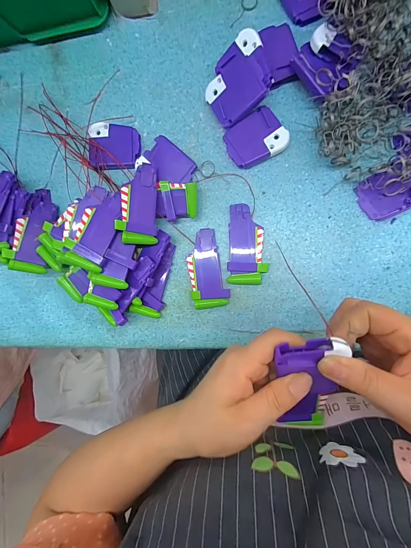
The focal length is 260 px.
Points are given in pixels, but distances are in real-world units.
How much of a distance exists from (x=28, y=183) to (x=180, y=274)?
22.9cm

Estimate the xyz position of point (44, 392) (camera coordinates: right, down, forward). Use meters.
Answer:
(-0.448, 0.330, 0.736)

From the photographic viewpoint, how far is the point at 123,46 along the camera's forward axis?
0.32m

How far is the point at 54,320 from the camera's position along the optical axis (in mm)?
336

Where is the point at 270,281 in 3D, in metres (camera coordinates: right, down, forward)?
(0.074, 0.008, 0.300)

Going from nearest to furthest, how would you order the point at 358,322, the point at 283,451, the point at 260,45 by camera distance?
the point at 358,322
the point at 283,451
the point at 260,45

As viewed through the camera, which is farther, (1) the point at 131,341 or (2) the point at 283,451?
(1) the point at 131,341

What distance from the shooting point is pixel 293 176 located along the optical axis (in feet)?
0.96

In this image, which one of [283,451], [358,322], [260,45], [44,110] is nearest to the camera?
[358,322]

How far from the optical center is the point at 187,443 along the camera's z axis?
0.20 meters

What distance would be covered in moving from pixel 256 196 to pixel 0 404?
70.0cm

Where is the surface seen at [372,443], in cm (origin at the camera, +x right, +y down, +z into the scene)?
(14.1, 14.2, 22.2)

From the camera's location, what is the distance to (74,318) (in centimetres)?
33.7

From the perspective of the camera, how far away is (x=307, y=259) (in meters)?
0.29

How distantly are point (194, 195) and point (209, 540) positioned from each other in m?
0.28

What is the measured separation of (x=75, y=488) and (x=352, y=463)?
259mm

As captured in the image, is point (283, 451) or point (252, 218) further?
point (252, 218)

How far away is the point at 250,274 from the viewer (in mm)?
294

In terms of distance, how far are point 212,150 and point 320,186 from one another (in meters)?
0.13

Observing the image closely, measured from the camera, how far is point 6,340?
0.34m

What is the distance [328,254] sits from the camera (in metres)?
0.29

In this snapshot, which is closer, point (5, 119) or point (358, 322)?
point (358, 322)

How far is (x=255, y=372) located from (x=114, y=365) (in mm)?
567
